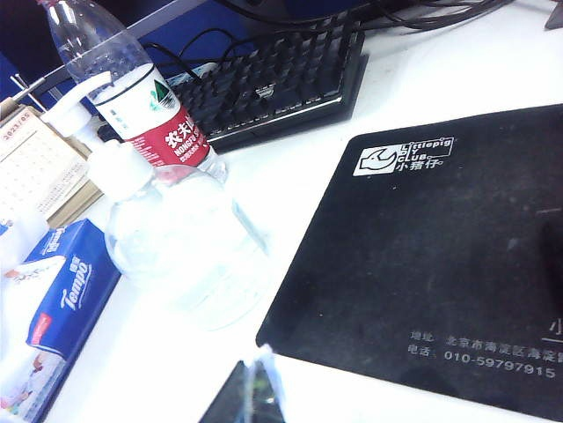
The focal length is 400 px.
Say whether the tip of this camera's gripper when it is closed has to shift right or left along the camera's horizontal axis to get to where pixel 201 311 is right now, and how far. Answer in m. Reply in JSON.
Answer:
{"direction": "left", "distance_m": 0.045}

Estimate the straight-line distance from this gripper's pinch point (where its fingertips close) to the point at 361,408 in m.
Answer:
0.122

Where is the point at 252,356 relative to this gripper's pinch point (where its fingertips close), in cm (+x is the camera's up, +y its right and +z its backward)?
(-5.2, -1.2, -14.8)

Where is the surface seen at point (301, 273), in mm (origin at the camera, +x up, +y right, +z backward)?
(-43, 10, -271)

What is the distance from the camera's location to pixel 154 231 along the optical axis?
21.6 cm

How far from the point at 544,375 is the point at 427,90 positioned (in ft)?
0.861

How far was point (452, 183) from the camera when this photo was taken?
265 mm

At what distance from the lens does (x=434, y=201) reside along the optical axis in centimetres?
26.2

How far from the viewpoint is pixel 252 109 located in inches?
16.33

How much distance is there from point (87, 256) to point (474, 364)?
0.307 m

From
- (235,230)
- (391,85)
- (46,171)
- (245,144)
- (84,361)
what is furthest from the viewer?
(46,171)

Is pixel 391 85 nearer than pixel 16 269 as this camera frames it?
No

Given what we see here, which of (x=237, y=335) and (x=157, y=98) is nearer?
(x=237, y=335)

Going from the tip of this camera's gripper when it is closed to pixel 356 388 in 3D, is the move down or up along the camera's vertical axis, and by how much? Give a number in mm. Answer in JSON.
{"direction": "down", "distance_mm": 52}

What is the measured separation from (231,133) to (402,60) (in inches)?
7.71

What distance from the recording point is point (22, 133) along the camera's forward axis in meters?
0.498

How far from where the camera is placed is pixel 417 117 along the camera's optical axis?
33.9 centimetres

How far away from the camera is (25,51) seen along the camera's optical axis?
1.683ft

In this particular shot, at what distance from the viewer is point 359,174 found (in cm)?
31.8

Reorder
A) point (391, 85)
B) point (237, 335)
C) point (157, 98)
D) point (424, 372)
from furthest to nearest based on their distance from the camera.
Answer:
point (391, 85)
point (157, 98)
point (237, 335)
point (424, 372)

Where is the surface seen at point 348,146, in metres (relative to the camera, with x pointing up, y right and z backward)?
(0.056, 0.055, -0.353)

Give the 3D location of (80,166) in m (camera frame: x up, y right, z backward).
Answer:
(0.057, -0.269, -0.524)

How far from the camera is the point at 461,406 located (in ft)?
0.573

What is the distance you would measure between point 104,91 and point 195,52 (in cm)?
35.8

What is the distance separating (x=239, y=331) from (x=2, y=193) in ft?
1.302

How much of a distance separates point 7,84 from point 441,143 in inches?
30.36
